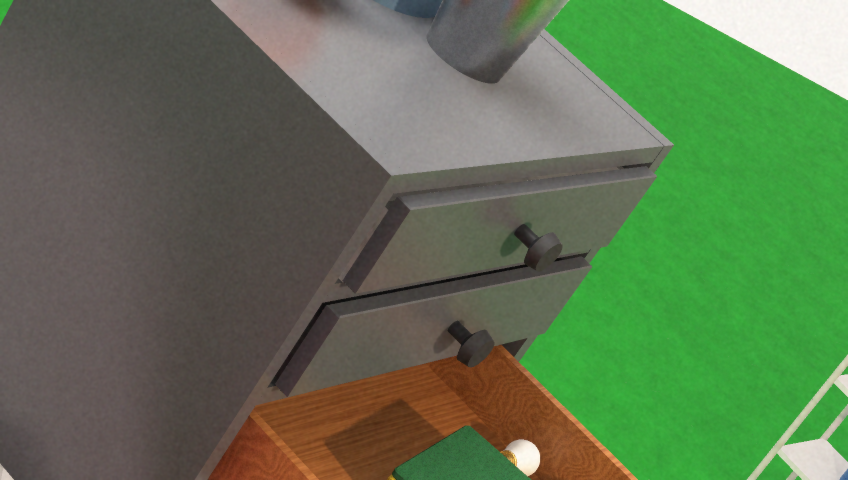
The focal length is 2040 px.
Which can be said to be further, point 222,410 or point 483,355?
point 483,355

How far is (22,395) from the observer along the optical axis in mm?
1344

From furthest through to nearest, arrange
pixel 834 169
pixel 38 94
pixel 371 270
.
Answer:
pixel 834 169 > pixel 38 94 > pixel 371 270

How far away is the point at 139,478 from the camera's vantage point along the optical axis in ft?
4.240

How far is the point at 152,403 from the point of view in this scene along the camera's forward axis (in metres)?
1.281

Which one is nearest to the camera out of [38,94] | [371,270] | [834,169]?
[371,270]

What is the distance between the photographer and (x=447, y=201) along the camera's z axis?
1.220 m

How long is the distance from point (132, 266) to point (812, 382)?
11.204ft

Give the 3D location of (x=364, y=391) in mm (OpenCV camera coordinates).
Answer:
(-43, 110, 1475)

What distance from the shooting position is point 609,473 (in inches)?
58.07

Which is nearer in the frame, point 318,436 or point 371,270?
point 371,270

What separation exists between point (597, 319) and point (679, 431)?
12.94 inches

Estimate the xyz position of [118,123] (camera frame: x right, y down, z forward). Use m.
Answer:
(-0.191, -0.073, 1.276)

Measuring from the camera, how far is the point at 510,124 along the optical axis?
1.325 meters

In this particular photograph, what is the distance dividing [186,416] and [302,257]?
139 mm

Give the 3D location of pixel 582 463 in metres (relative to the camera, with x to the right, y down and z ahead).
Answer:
(0.116, 0.163, 1.487)

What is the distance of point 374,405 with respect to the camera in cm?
146.7

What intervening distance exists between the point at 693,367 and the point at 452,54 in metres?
2.976

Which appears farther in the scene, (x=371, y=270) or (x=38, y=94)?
(x=38, y=94)

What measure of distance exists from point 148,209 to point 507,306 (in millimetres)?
278

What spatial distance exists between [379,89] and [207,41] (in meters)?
0.110

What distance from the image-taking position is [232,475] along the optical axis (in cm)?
128.1

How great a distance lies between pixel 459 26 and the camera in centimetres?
133.9
